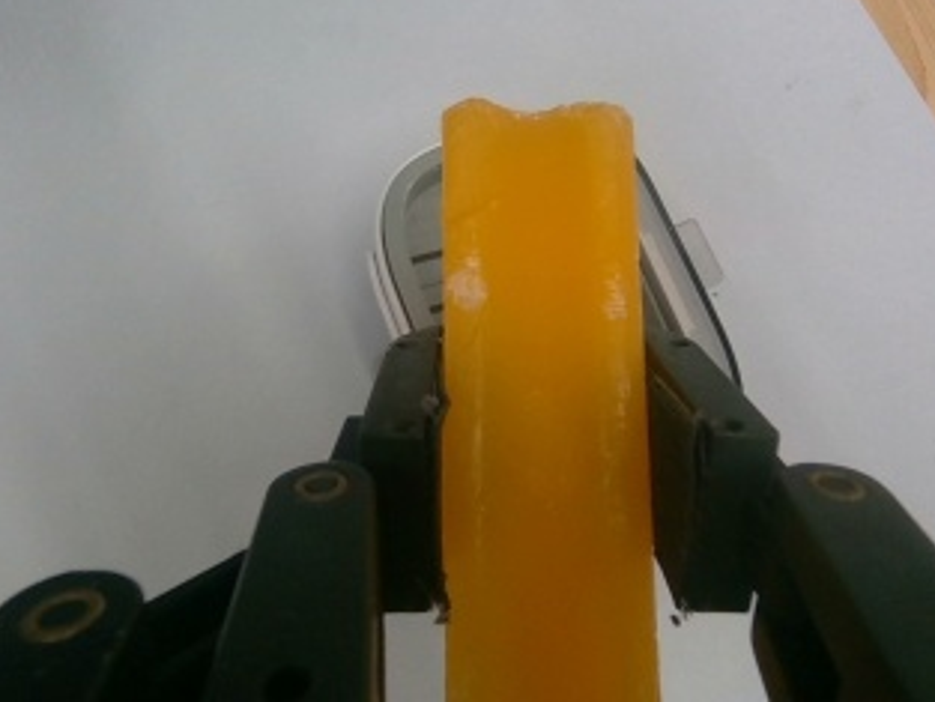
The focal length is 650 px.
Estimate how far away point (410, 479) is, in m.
0.077
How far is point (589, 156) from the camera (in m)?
0.091
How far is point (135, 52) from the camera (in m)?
0.245
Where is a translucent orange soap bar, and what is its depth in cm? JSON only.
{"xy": [542, 437], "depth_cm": 8.6}
